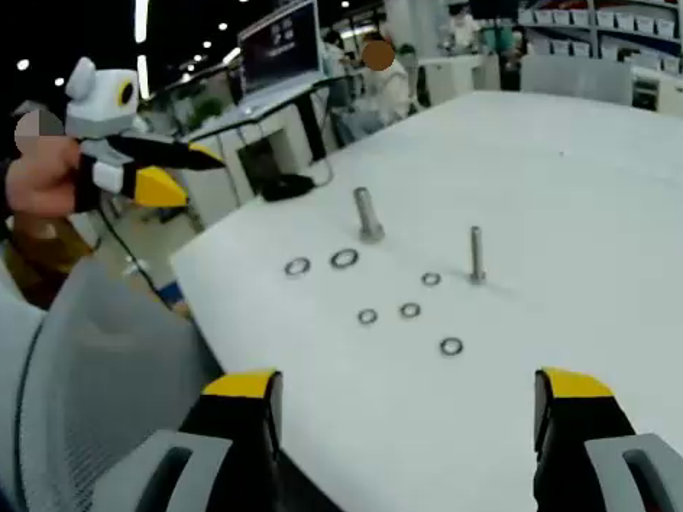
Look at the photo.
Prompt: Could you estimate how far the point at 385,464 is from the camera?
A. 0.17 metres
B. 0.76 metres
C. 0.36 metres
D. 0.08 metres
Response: A

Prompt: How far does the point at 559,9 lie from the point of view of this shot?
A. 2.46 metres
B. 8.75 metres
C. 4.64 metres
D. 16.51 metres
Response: A

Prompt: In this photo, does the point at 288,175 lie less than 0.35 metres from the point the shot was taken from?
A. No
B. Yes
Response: A

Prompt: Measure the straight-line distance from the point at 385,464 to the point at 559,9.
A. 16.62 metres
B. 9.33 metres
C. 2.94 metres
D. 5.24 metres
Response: D

